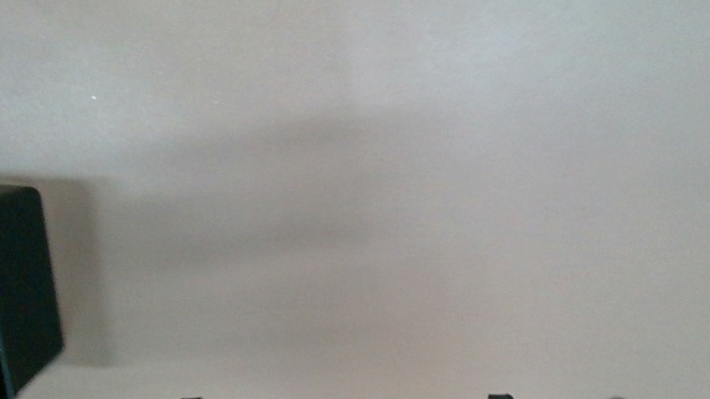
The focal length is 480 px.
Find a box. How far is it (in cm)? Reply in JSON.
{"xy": [9, 289], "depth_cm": 51.6}
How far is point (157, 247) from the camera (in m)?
0.588
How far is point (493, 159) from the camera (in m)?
0.532
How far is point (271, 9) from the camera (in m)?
0.503
